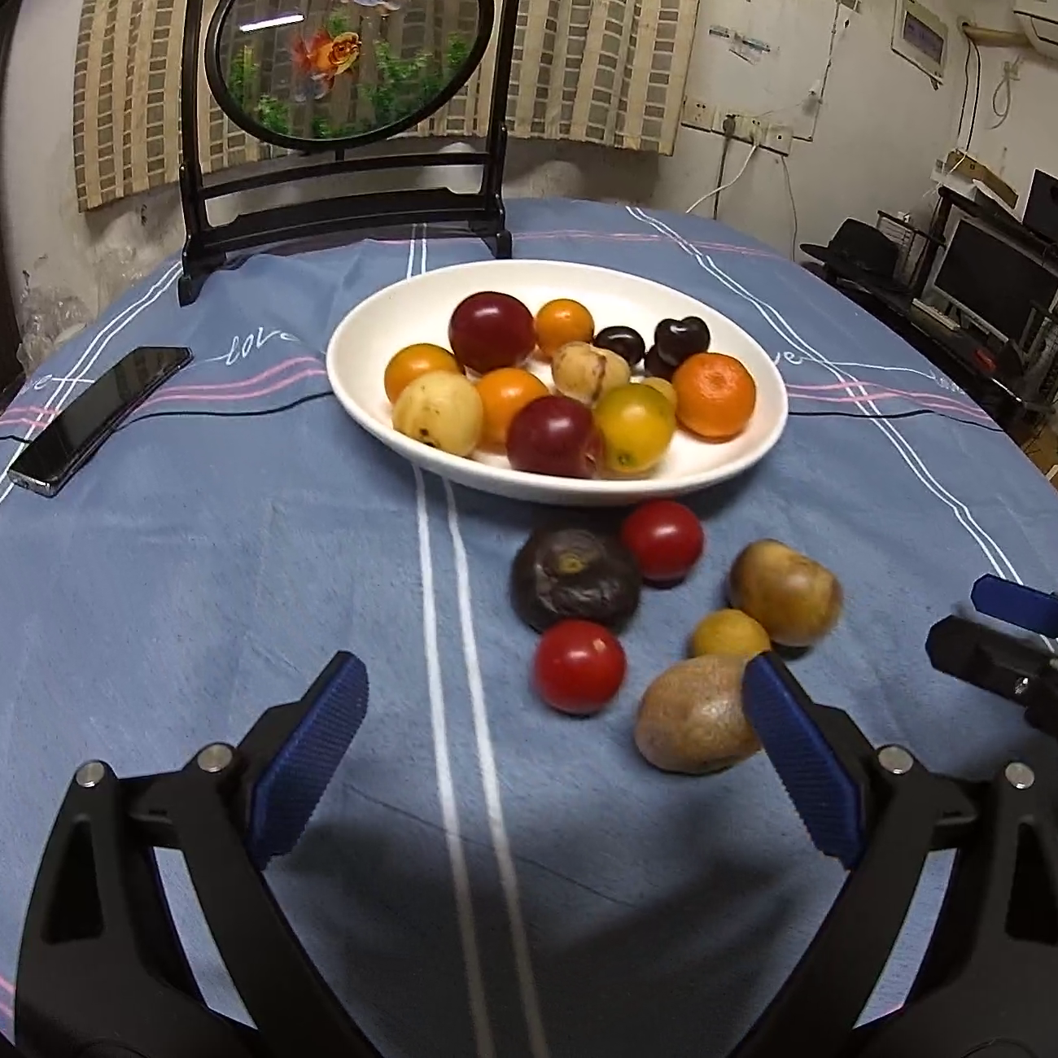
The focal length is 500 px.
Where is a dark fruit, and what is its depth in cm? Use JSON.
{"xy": [574, 579], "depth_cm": 16.4}
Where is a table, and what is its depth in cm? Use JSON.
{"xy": [147, 570], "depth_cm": 16.1}
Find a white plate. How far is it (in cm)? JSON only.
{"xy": [766, 424], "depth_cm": 23.6}
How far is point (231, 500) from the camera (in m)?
0.195
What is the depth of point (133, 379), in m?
0.249
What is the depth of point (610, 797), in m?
0.131
